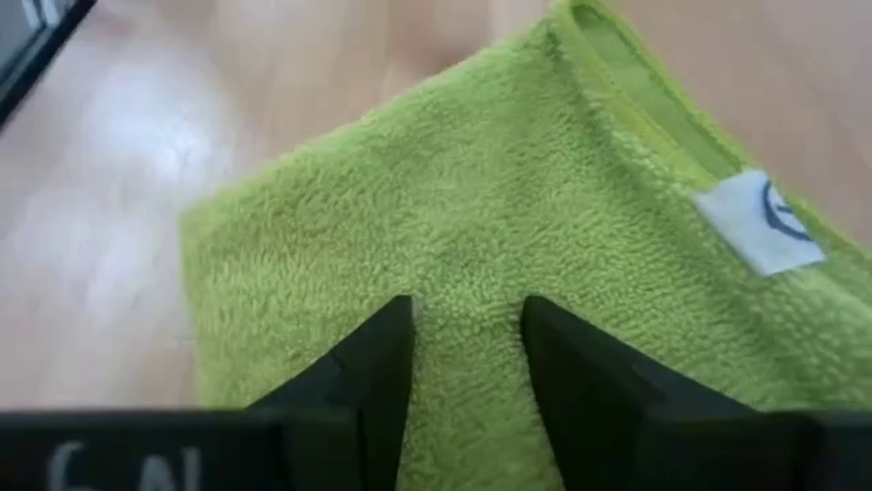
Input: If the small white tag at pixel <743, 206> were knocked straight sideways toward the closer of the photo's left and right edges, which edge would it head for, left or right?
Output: right
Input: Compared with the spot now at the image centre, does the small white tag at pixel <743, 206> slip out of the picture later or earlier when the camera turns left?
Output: earlier
